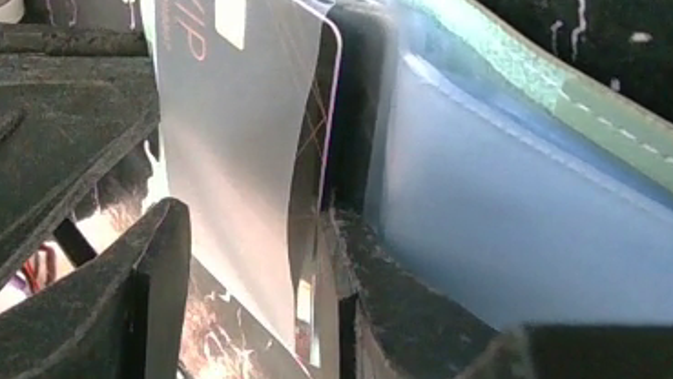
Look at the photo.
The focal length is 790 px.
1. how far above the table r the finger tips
1.9 cm
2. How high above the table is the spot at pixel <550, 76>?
0.0 cm
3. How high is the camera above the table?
8.5 cm
